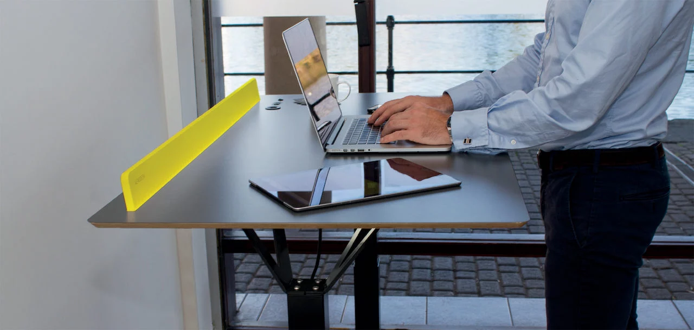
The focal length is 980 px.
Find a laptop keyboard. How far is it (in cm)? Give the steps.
Pixel: (362, 133)
Edges: (345, 136), (380, 132)
Apparent size = √((380 − 345)² + (136 − 132)²) = 35 px
Actual size ≈ 7.2 cm
Distance from the camera = focal length × actual size ÷ apparent size = 980 × 7.2 ÷ 35 = 201.6 cm
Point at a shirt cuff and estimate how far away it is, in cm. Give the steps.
Pixel: (470, 128)
Edges: (460, 149), (480, 108)
Apparent size = √((480 − 460)² + (149 − 108)²) = 46 px
Actual size ≈ 8.7 cm
Distance from the camera = focal length × actual size ÷ apparent size = 980 × 8.7 ÷ 46 = 185.3 cm
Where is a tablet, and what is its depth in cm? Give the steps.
Pixel: (351, 183)
Edges: (250, 185), (458, 181)
Apparent size = √((458 − 250)² + (185 − 181)²) = 208 px
Actual size ≈ 35.8 cm
Distance from the camera = focal length × actual size ÷ apparent size = 980 × 35.8 ÷ 208 = 168.7 cm
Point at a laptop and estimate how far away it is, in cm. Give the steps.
Pixel: (329, 106)
Edges: (282, 34), (379, 152)
Apparent size = √((379 − 282)² + (152 − 34)²) = 153 px
Actual size ≈ 31.4 cm
Distance from the camera = focal length × actual size ÷ apparent size = 980 × 31.4 ÷ 153 = 201.1 cm
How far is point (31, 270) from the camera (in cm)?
186.2
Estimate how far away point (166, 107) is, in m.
2.47
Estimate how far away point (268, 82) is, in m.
2.73
